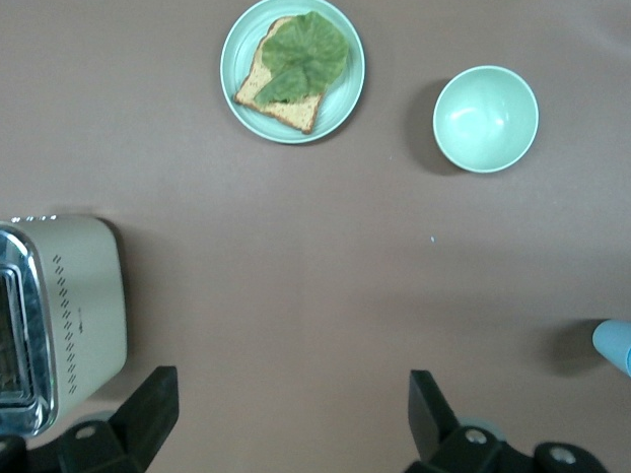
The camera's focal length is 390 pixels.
At what distance from the camera does the spot at (233, 292) appear? In centimeters, please.
Answer:
59.8
Depth reading at the toaster at (58, 320)? In centimeters, please.
Answer:
45.0
Could you estimate how far the spot at (36, 302) is from the camera? In centimeters, please.
Answer:
42.8
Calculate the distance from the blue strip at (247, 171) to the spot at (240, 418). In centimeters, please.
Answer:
no blue strip visible
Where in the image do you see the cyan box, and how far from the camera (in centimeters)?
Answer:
no cyan box in view
